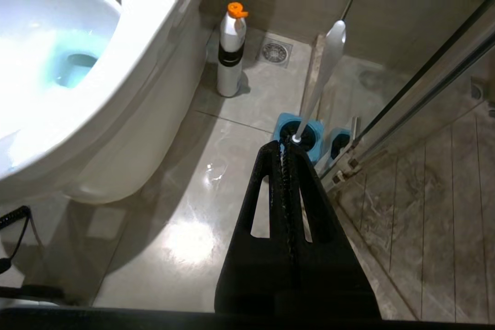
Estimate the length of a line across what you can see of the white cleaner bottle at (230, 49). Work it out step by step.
Physical size ≈ 5.8 cm
Opposite edges: (218, 48), (243, 50)
Size in the image = √((243 − 218)² + (50 − 48)²) = 25 px
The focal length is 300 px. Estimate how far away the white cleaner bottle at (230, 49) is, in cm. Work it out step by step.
Depth = focal length × physical size ÷ size in the image = 300 × 5.8 ÷ 25 = 69.6 cm
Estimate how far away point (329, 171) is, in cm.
51.4
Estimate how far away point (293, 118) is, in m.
0.639
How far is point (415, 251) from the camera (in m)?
0.719
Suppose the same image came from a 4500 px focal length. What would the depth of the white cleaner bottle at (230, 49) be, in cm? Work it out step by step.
Depth = focal length × physical size ÷ size in the image = 4500 × 5.8 ÷ 25 = 1044.0 cm
